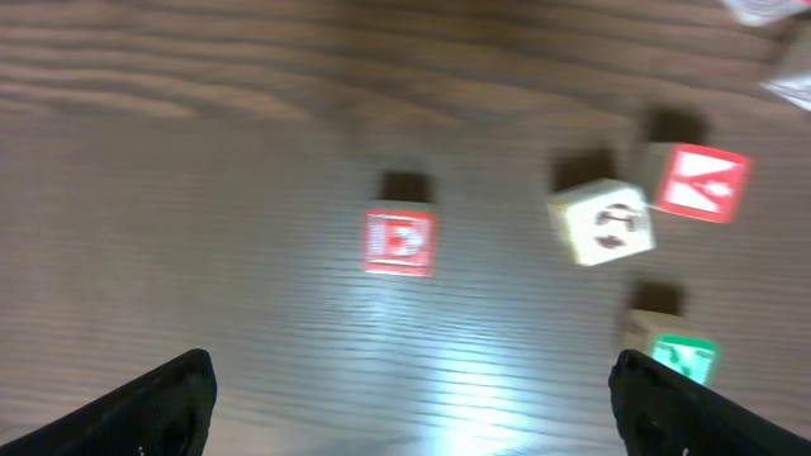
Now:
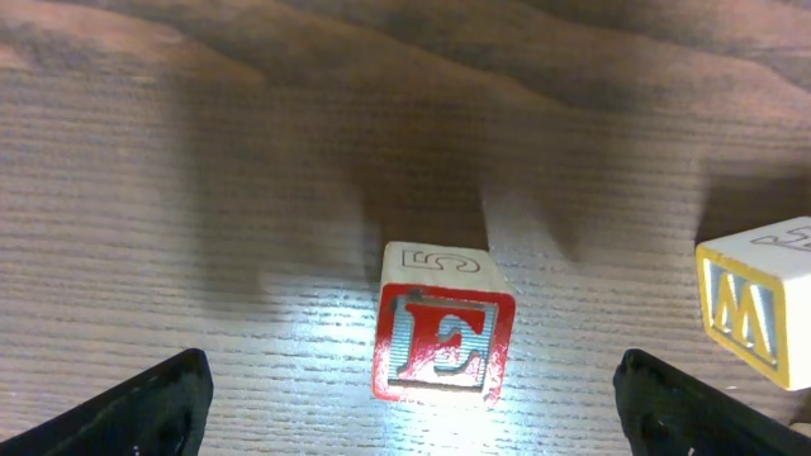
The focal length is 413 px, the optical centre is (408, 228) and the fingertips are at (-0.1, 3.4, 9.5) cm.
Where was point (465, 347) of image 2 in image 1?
[413, 244]
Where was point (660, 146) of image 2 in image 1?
[524, 143]
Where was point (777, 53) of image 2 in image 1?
[577, 91]
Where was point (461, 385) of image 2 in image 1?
[412, 265]
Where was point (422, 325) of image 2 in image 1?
[389, 232]
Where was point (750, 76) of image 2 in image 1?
[566, 104]
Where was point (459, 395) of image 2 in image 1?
[410, 270]
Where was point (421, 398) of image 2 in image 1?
[390, 269]
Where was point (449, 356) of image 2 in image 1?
[404, 248]
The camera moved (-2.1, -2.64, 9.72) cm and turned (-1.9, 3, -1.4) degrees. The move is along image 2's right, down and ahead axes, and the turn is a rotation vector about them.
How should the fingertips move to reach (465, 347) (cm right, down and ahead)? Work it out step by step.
In image 1: (413, 244)
Lens distortion: small
With the camera's turn undone = (413, 244) rotated by (1.9, -3, 1.4) degrees = (391, 230)
Parallax in y = 230 - 347 = -117 px
Pixels from centre = 230 - 228 = 2 px
Depth = (focal length * move down - pixels from centre * move ahead) / parallax = (413 * (-2.64) - 2 * 9.72) / (-117) = (-1090.32 - 19.44) / (-117) = -1109.76 / (-117) = 9.5 cm
Right of the camera = (x - centre x) * depth / focal length = (465 - 408) * 9.5 / 413 = 1.3 cm
Down from the camera = (y - centre y) * depth / focal length = (347 - 228) * 9.5 / 413 = 2.7 cm
From the fingertips = (right, down, depth) - fingertips = (1.3, 2.7, 9.5) - (-0.1, 3.4, 9.5) = (1.4, -0.7, 0.0) cm
Is that point where the fingertips would close? yes
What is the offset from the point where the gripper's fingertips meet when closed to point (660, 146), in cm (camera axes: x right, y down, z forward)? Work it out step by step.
In image 1: (524, 143)
Lens distortion: small
With the camera's turn undone = (524, 143) rotated by (1.9, -3, 1.4) degrees = (504, 132)
Parallax in x = 504 - 660 = -156 px
Pixels from centre = 504 - 408 = 96 px
Depth = (focal length * move right - pixels from centre * move ahead) / parallax = (413 * (-2.1) - 96 * 9.72) / (-156) = (-867.3 - 933.12) / (-156) = -1800.42 / (-156) = 11.5 cm
Right of the camera = (x - centre x) * depth / focal length = (660 - 408) * 11.5 / 413 = 7.0 cm
Down from the camera = (y - centre y) * depth / focal length = (146 - 228) * 11.5 / 413 = -2.3 cm
From the fingertips = (right, down, depth) - fingertips = (7.0, -2.3, 11.5) - (-0.1, 3.4, 9.5) = (7.1, -5.7, 2.0) cm
Is that point where the fingertips would close? no
